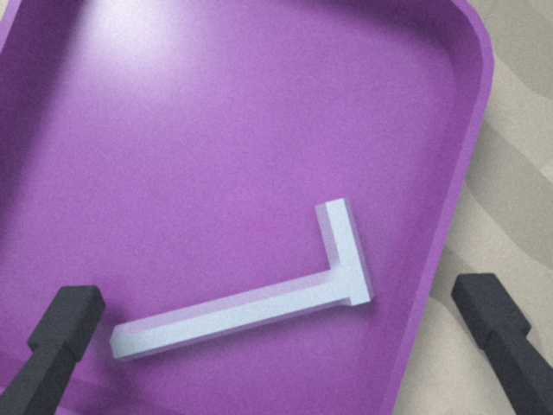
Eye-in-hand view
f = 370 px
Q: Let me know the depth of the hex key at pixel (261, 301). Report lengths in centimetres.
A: 9.1
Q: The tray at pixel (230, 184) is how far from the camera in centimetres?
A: 10.0
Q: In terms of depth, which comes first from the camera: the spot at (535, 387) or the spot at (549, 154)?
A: spot at (535, 387)
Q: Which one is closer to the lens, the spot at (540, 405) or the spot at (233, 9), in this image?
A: spot at (540, 405)
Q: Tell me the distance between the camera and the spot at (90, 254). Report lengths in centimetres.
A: 9.8
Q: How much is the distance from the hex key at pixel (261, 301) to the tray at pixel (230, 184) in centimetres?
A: 3.2
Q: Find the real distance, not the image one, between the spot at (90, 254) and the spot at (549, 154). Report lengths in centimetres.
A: 13.0
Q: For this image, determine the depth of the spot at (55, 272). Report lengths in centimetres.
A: 9.8
